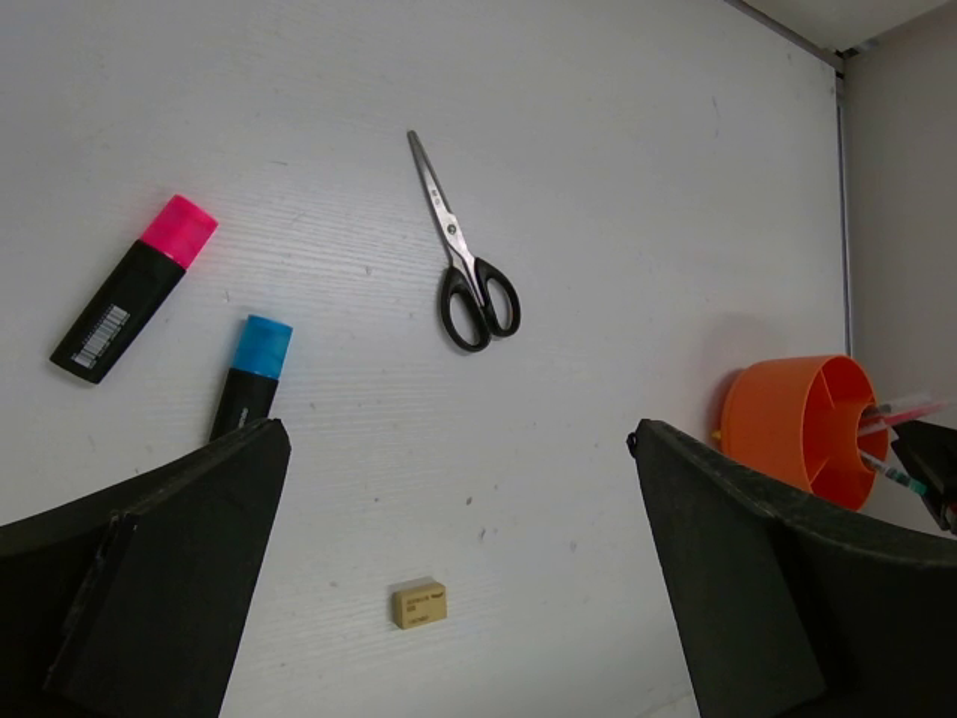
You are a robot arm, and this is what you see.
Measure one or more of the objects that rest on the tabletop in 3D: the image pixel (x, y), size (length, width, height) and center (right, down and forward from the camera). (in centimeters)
pink black highlighter: [151, 268], [10.2, 2.6, 1.6], [-17.5, -3.6, 30.0] cm

